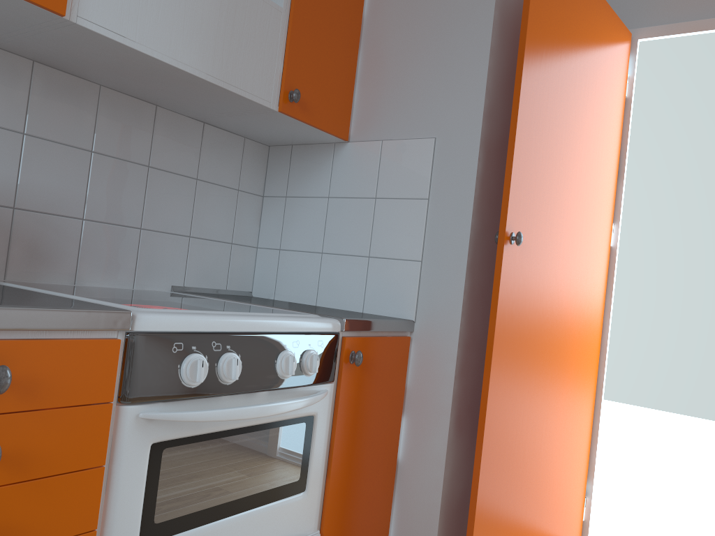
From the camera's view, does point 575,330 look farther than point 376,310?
Yes

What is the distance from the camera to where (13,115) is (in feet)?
4.96

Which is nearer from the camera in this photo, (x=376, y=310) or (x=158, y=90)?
(x=158, y=90)

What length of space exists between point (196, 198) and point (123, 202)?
0.27 metres

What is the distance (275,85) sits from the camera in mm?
1745

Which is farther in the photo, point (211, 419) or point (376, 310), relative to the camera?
point (376, 310)

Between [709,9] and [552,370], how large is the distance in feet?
4.84

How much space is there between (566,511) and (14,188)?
2029mm

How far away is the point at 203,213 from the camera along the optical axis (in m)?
2.02

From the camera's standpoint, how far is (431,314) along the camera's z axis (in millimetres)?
1806

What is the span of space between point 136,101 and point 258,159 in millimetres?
521

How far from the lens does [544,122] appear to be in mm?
1825

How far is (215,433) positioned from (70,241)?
753mm

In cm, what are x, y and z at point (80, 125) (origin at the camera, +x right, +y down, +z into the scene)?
(-69, -36, 165)

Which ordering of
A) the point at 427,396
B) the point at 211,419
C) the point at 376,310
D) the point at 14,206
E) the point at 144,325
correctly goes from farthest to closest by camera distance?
the point at 376,310
the point at 427,396
the point at 14,206
the point at 211,419
the point at 144,325

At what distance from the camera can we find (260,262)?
221cm

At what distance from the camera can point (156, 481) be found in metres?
1.11

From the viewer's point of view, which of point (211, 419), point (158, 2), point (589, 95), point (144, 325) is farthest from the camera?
point (589, 95)

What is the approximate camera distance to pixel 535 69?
1759 mm

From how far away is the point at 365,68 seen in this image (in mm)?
2029

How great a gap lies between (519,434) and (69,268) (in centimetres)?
137

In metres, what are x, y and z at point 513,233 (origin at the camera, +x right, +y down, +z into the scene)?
(0.48, -0.08, 1.71)

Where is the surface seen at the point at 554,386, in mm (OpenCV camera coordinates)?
(701, 408, 2015)
